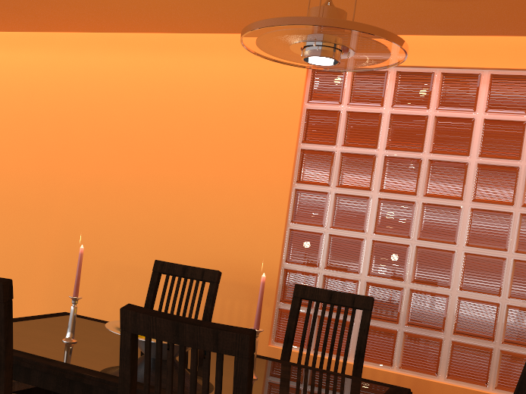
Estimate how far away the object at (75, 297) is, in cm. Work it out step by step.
Endpoints: (79, 247), (71, 347)
True size ~ 29.7 cm
Apparent size = sqrt((79 - 71)**2 + (347 - 247)**2) = 100 px
Focal length ~ 670 px
Distance = focal length * true size / apparent size = 670 * 29.7 / 100 = 199.0 cm
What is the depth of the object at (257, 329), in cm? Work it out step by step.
Endpoints: (262, 264), (253, 380)
True size ~ 31.9 cm
Apparent size = sqrt((262 - 253)**2 + (380 - 264)**2) = 116 px
Distance = focal length * true size / apparent size = 670 * 31.9 / 116 = 184.2 cm
